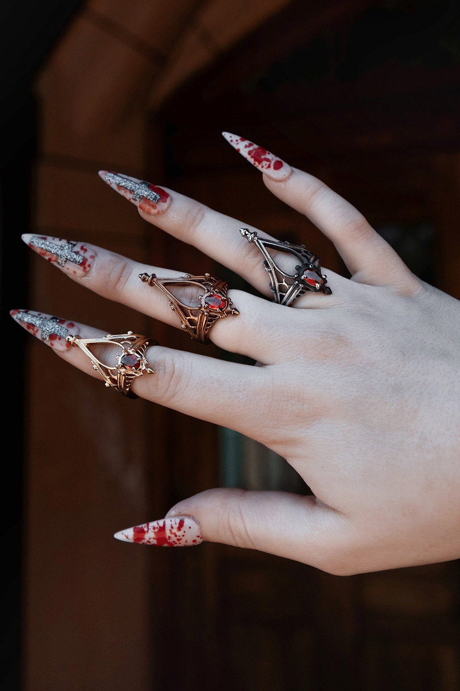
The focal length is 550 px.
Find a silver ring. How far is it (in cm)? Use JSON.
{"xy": [285, 280], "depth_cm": 18.6}
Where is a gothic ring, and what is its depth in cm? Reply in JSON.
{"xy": [204, 307], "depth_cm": 18.0}
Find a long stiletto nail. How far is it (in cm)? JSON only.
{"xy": [164, 533], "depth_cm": 18.5}
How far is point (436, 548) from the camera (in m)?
0.177
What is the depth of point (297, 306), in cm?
18.7
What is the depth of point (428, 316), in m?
0.191
